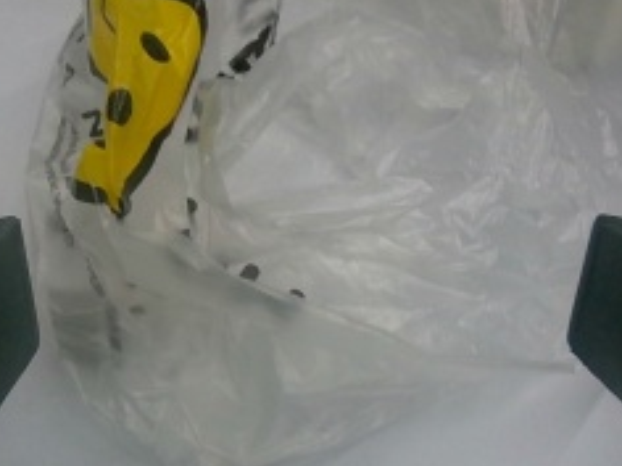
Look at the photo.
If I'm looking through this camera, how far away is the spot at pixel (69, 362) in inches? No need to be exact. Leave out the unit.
8
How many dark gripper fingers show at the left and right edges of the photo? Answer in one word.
Two
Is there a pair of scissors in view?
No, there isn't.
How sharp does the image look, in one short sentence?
The image is somewhat soft and blurry, with little fine detail.
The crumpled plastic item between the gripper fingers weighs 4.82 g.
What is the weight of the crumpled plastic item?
4.82 g
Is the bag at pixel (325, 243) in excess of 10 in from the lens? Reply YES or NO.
NO.
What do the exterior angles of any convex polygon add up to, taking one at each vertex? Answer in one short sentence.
They add up to 360 degrees.
